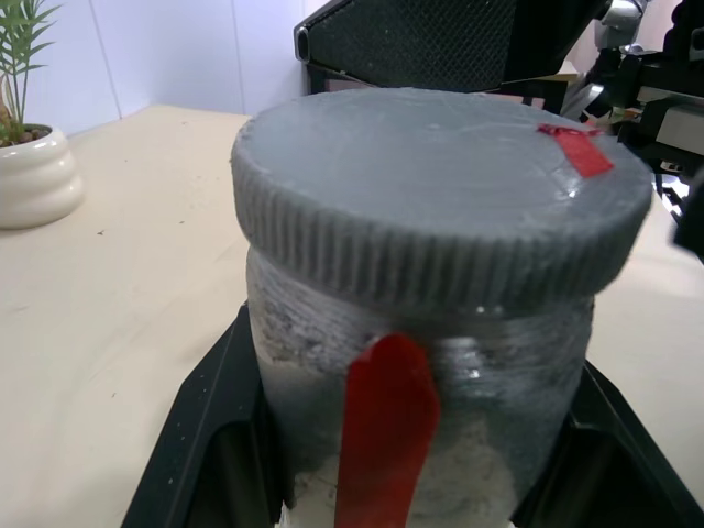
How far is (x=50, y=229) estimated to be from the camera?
1.405ft

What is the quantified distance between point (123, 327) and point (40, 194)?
0.204 meters

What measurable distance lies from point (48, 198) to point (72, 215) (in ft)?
0.110

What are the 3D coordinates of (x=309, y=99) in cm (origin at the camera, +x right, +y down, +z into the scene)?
(-0.7, -2.8, 7.2)

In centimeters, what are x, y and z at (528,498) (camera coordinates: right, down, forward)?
(2.7, 3.5, 6.4)

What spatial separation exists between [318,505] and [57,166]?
472 mm

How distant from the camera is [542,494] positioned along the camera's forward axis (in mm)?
64

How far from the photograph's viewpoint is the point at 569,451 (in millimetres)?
61

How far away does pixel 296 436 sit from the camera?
0.061 m

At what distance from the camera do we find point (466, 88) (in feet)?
0.310

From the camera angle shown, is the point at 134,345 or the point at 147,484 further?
the point at 134,345

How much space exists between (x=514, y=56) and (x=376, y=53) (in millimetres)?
29

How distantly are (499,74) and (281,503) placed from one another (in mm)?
93

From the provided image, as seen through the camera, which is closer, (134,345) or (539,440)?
(539,440)

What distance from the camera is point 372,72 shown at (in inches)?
3.72

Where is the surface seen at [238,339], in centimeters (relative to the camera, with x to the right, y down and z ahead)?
(-1.9, 1.2, 7.1)

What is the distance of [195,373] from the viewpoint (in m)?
0.065

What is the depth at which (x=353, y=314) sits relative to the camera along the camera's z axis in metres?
0.054

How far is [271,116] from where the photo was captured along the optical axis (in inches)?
2.55

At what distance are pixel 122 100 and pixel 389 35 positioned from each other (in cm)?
76.9
